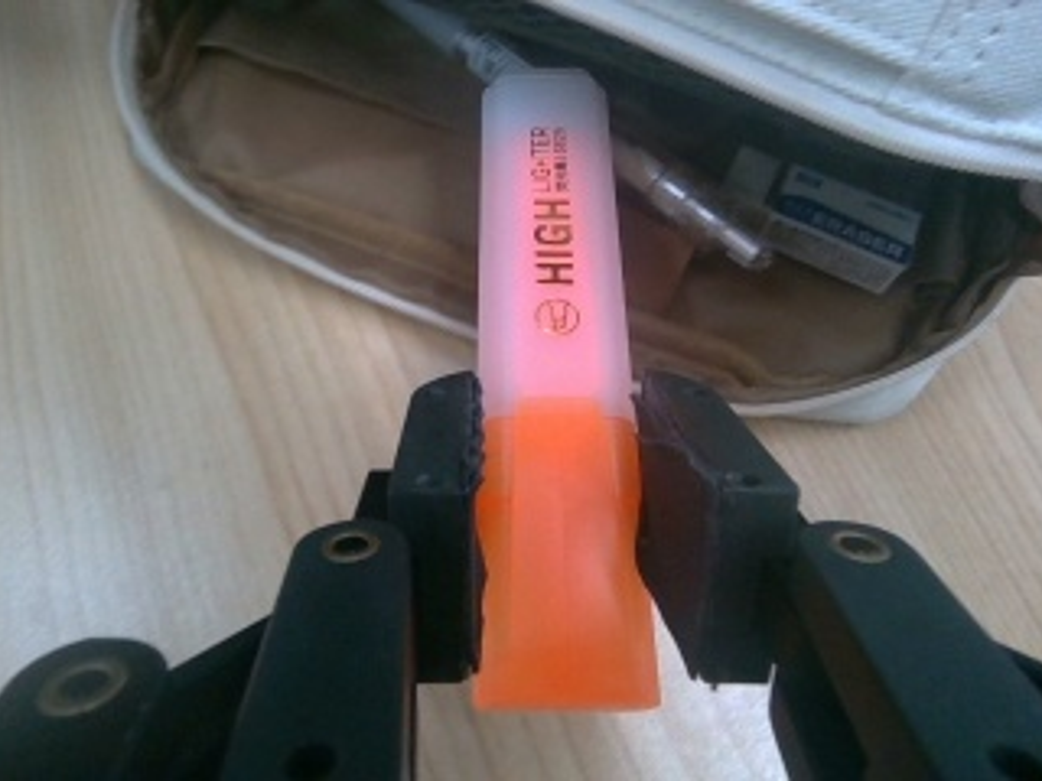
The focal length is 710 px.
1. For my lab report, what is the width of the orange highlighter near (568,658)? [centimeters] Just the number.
1.9
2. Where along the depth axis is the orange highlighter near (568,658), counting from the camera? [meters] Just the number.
0.076
